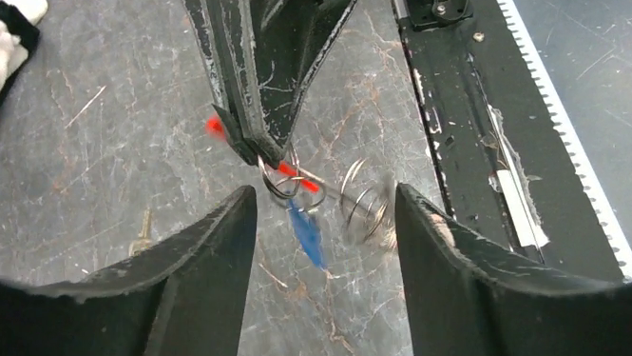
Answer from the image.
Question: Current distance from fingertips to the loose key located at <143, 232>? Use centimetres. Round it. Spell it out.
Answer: thirty-two centimetres

